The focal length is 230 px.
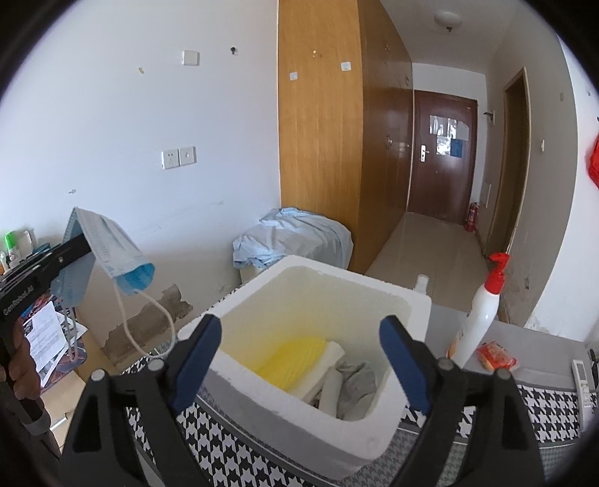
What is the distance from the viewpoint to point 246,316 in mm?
216

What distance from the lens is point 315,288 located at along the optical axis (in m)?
0.265

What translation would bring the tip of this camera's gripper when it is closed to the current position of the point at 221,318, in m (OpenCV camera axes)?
(-0.070, 0.020, 0.060)

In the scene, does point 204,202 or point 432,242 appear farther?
point 432,242

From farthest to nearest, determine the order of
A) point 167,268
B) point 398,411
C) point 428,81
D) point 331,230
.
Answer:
point 428,81 > point 331,230 > point 167,268 > point 398,411

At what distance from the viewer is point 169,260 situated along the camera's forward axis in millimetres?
1003

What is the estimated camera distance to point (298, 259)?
0.281 metres

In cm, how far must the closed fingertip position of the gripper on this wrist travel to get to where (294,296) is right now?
14.3

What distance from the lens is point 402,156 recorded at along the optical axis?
2325 mm

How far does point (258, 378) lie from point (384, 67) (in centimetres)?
198.9

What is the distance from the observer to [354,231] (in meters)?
1.425

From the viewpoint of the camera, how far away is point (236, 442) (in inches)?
8.01

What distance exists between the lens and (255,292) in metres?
0.223

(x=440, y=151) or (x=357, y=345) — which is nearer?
(x=357, y=345)

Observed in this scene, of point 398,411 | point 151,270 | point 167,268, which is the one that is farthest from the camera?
point 167,268

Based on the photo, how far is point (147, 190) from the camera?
2.664 feet

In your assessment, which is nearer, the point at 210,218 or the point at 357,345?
the point at 357,345

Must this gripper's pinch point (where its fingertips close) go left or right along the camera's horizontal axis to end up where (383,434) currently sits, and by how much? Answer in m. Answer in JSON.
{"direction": "right", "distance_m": 0.047}

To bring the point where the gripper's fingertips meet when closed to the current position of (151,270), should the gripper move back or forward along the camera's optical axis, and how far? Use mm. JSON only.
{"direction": "forward", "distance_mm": 21}

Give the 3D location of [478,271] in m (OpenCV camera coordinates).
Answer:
(1.841, 0.175, 1.831)

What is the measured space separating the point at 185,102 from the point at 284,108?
70.2cm

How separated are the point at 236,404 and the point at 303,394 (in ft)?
0.301

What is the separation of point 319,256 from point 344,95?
946 mm

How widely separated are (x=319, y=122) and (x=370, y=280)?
50.72 inches

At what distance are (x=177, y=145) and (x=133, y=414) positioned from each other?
1042 mm

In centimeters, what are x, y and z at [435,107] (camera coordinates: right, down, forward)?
(205.3, -222.4, 247.0)

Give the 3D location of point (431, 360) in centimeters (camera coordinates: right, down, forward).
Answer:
(4.9, 4.0, 6.9)
